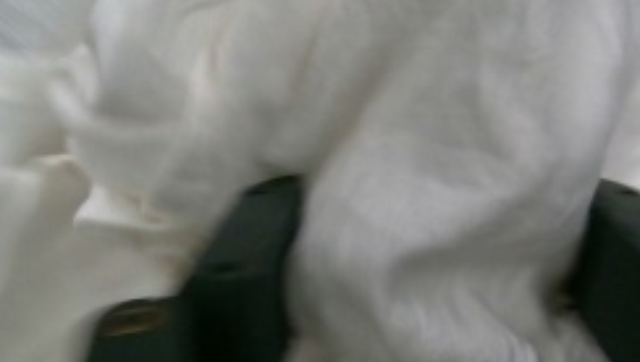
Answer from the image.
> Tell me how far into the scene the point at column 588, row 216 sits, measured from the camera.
Around 8.7 centimeters.
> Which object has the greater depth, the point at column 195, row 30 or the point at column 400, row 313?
The point at column 195, row 30.
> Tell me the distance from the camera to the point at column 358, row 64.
Around 9.3 centimeters.
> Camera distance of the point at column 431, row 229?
Around 8.5 centimeters.
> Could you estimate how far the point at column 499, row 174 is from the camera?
Around 8.3 centimeters.
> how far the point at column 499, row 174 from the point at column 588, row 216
Around 1.8 centimeters.
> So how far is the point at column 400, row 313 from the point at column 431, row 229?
Around 1.4 centimeters.
